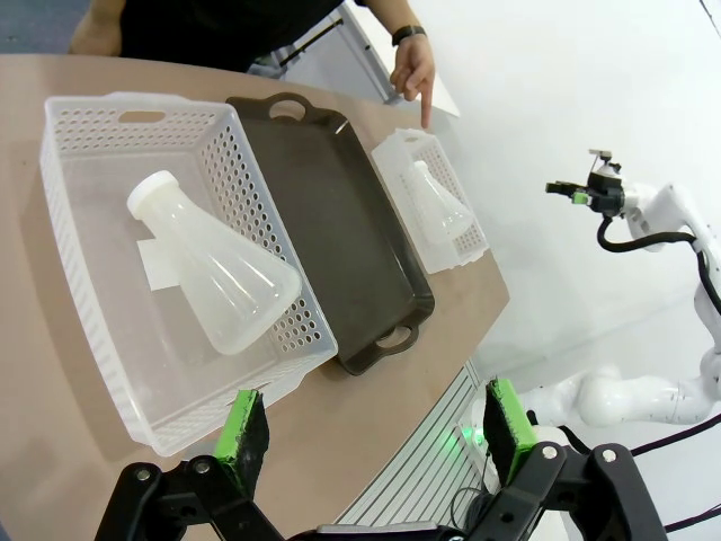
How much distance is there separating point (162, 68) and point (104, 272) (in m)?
0.294

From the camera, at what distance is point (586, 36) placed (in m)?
1.267

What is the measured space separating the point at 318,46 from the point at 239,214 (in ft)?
6.844

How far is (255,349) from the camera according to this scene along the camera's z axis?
0.414 metres

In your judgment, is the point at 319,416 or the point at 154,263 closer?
the point at 154,263

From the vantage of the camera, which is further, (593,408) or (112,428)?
(593,408)

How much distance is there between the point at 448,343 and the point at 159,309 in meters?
0.553

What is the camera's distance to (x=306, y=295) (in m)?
0.398

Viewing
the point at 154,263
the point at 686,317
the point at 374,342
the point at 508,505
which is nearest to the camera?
the point at 508,505

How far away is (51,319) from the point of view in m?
0.255

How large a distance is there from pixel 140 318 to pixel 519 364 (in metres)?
1.642

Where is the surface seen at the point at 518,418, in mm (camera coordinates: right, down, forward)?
(46, 40, 115)

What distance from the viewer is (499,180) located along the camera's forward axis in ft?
5.275

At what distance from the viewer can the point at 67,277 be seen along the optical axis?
0.902 ft

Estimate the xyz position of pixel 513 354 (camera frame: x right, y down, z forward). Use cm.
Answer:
(63.8, 28.3, 169.8)

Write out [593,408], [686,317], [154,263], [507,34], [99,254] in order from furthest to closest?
[507,34]
[686,317]
[593,408]
[154,263]
[99,254]

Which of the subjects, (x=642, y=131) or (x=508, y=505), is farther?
(x=642, y=131)

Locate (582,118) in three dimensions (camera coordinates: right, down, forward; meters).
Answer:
(0.853, -0.680, 1.362)

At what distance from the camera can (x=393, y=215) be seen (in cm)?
70.1

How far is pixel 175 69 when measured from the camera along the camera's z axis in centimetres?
43.9

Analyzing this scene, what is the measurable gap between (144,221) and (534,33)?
1.726 m

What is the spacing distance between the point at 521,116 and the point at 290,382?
1569mm

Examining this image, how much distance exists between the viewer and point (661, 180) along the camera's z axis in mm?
1234
